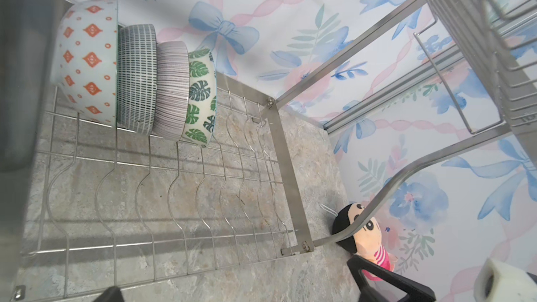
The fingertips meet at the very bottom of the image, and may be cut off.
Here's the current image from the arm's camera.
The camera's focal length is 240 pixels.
Query: Where is the dark grid-patterned bowl @ (136, 38) relative to my fingertips, in my own frame?
Result: 10.0 centimetres left; 8.0 centimetres up; 19.9 centimetres forward.
